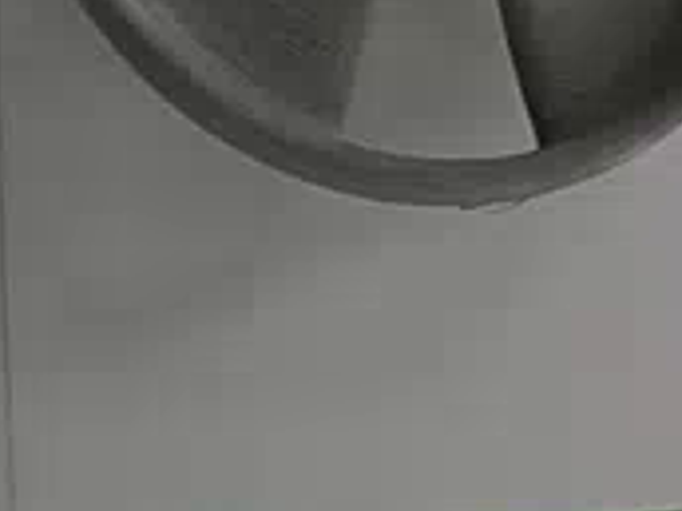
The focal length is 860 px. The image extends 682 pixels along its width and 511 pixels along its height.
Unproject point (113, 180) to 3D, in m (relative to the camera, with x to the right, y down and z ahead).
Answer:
(-0.100, -0.034, 0.398)

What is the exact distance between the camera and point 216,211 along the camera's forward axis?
0.396m

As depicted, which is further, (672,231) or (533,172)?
(672,231)

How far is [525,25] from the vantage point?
309mm

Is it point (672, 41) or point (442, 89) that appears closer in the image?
point (672, 41)

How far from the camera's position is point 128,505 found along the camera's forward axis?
0.401 meters

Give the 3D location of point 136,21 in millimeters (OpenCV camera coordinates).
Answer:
(-62, -73, 274)

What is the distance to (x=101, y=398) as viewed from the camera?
40.0cm

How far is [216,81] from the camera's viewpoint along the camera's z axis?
0.918ft

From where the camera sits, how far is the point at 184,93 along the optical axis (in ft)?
0.919

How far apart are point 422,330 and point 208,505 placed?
123 millimetres

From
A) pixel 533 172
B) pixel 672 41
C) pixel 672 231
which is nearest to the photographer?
pixel 533 172

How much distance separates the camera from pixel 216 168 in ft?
1.299

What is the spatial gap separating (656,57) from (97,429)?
0.941ft

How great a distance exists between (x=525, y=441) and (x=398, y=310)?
0.085m

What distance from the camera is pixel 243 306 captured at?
1.301 feet

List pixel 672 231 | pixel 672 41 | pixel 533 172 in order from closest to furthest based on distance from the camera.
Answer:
pixel 533 172, pixel 672 41, pixel 672 231

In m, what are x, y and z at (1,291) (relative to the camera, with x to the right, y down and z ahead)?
(-0.147, 0.015, 0.402)

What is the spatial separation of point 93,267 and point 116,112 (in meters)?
0.070

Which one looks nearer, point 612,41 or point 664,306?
point 612,41

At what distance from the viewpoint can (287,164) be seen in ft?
0.934

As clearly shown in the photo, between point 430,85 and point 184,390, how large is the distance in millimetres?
177

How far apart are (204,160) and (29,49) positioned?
9.1 cm
